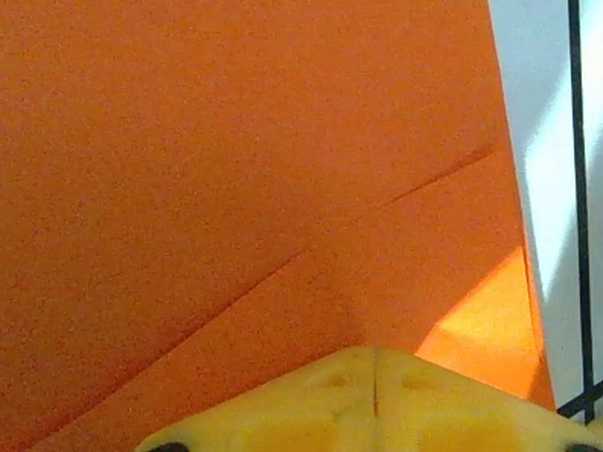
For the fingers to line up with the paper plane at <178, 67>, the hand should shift 2.3 cm left.
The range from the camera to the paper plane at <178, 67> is 7.3 cm.
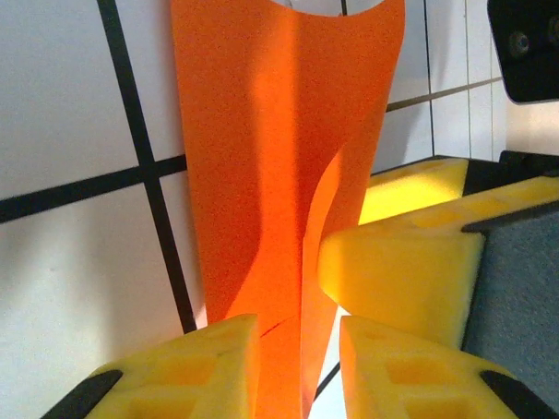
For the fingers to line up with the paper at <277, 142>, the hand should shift 0.7 cm left.
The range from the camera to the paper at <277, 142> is 11.3 cm.
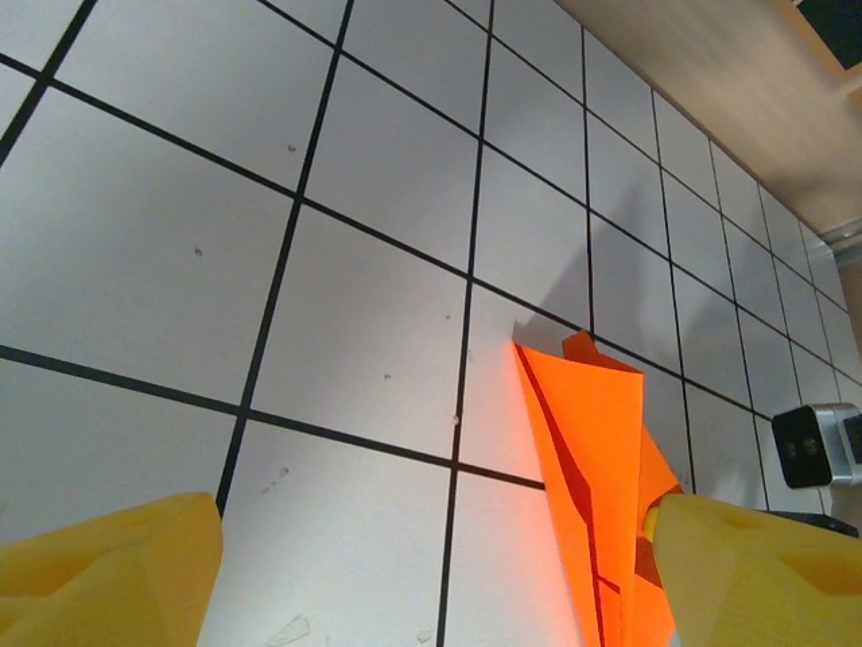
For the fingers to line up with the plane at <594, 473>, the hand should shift 7.4 cm right.
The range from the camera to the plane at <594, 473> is 24.3 cm.
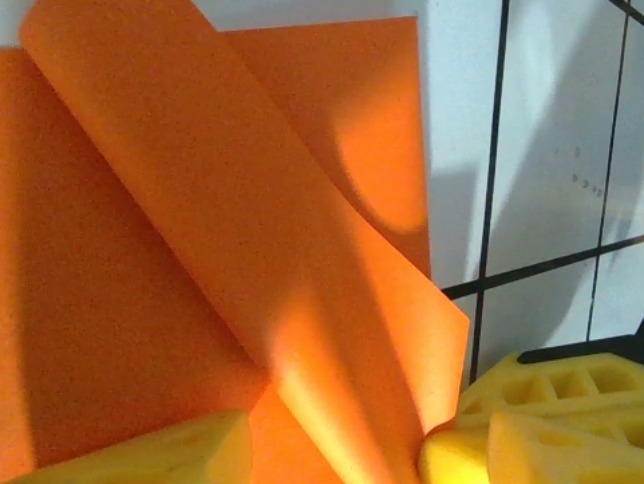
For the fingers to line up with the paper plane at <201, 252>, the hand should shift 2.5 cm left.
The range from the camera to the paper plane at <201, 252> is 8.0 cm.
